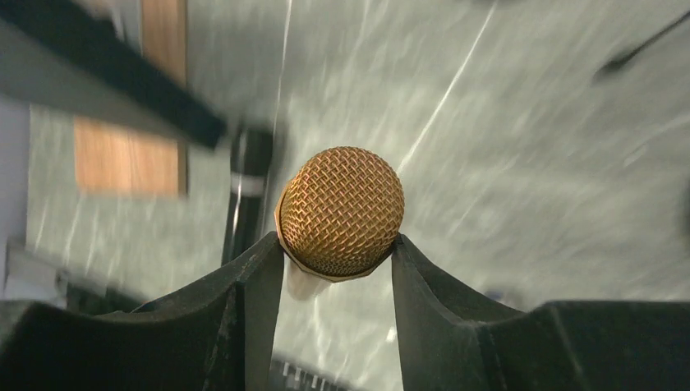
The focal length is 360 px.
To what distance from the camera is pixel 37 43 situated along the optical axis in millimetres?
240

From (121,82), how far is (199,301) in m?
0.291

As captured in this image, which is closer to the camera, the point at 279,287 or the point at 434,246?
the point at 279,287

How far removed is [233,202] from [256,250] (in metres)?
0.290

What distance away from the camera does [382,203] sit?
0.402 feet

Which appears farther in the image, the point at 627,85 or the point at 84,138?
the point at 84,138

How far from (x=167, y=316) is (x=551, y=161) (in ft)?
1.041

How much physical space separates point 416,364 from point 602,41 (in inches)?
12.45

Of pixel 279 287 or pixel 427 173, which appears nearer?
pixel 279 287

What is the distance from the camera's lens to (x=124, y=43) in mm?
291

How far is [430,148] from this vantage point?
0.339 metres

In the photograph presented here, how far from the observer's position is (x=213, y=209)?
17.87 inches

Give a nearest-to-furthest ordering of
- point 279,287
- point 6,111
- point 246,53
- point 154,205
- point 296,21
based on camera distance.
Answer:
1. point 279,287
2. point 296,21
3. point 246,53
4. point 154,205
5. point 6,111

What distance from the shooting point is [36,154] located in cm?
61.4

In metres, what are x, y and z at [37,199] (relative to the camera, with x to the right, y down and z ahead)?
(-0.531, 0.006, 0.619)

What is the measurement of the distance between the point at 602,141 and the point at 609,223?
0.067m

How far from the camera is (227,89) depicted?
1.433 ft

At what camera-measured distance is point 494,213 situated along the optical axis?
0.318 meters

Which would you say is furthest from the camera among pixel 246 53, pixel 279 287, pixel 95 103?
pixel 246 53

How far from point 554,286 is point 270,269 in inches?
11.04

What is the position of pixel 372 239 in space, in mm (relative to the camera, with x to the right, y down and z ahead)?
(9, 15, 123)

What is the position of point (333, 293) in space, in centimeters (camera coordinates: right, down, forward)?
(-1.3, 10.7, 38.9)

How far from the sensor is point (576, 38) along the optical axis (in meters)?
0.286
